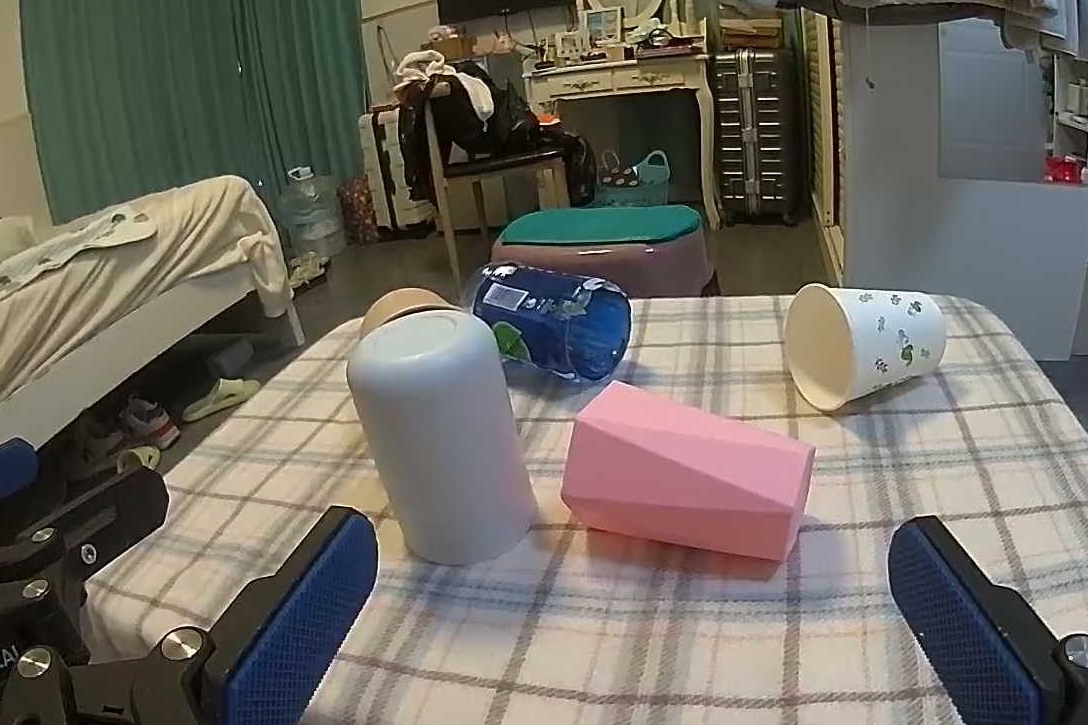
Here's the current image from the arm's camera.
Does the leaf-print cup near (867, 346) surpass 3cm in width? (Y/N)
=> Y
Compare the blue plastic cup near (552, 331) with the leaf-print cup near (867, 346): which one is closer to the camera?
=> the leaf-print cup
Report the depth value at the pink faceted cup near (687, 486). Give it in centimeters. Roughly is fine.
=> 24cm
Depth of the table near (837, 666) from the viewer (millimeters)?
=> 194mm
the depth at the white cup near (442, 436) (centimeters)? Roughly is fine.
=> 24cm
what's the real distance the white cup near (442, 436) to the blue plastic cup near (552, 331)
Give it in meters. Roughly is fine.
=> 0.15m
